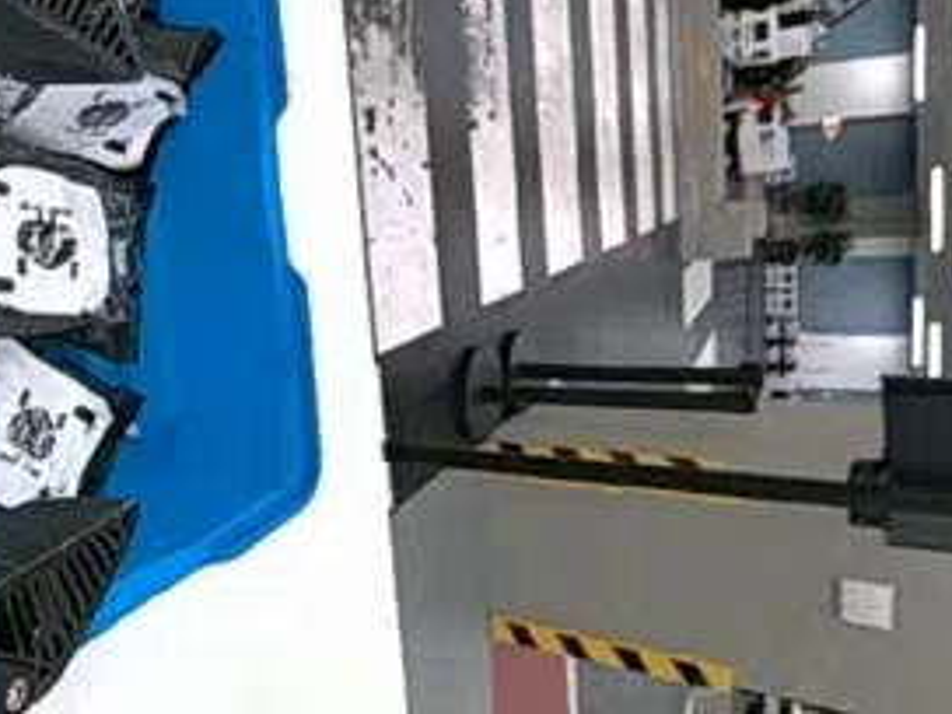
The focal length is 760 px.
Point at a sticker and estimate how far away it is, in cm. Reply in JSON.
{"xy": [33, 215], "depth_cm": 28.5}
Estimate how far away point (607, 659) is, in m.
2.46
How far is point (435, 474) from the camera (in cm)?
234.0
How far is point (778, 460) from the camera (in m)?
2.28
